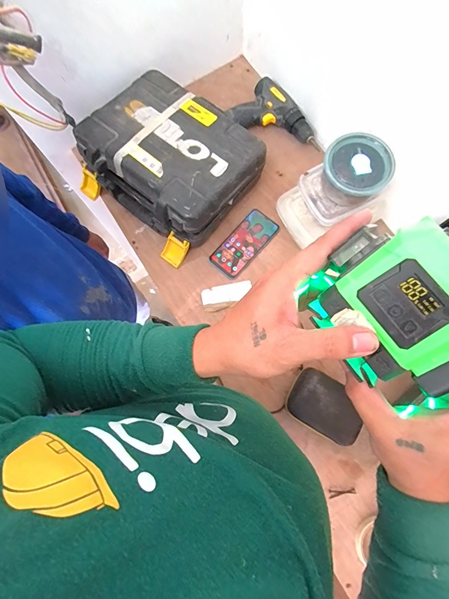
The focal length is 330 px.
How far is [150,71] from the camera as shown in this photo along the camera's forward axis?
0.69m

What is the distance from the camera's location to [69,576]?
0.489ft

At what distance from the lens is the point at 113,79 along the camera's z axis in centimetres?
67.7

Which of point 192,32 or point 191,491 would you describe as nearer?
point 191,491

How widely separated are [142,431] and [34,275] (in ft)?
0.98

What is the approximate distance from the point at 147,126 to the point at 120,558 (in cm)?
68.9

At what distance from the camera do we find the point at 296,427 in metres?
0.63

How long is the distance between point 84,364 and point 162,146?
48.8 centimetres

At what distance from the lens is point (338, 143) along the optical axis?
548mm

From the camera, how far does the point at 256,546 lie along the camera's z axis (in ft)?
0.78

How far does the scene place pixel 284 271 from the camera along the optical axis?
25.4 cm

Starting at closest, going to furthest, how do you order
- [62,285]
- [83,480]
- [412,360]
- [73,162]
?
[83,480] → [412,360] → [62,285] → [73,162]

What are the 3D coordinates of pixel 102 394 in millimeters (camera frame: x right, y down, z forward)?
(-119, 93, 318)

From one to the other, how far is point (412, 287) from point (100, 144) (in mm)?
628

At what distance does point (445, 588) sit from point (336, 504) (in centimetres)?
39.5

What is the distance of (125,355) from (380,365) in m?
0.21

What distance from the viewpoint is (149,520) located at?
191 mm

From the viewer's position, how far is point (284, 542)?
26.0 cm

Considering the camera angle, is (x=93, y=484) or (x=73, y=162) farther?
(x=73, y=162)

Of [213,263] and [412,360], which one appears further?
[213,263]

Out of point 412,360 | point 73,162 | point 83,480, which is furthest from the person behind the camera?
point 73,162

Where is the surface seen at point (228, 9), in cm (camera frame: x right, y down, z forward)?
(0.9, -61.9, 69.8)

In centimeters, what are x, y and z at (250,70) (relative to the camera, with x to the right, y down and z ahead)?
(6.6, -57.4, 82.0)
